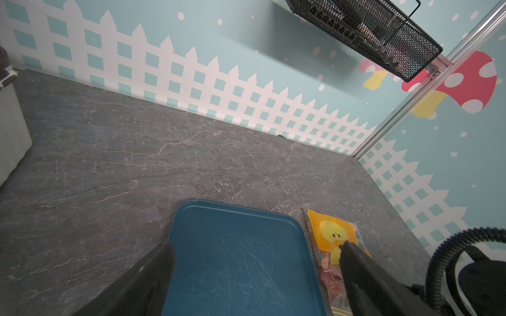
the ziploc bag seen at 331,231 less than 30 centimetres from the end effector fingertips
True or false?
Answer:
False.
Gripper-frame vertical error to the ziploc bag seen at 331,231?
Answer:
Down: 25.8 centimetres.
